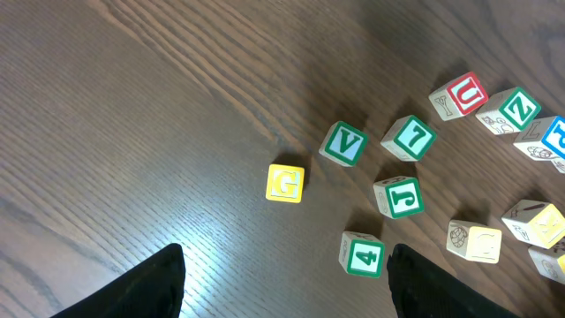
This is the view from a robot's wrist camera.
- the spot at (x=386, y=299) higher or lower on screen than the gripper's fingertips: lower
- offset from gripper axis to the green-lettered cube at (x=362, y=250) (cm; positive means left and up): -7, -11
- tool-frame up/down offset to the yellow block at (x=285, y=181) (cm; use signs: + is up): -5
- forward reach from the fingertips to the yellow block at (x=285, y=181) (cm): 14
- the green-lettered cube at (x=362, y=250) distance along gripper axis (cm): 12
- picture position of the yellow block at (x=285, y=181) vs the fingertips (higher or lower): higher
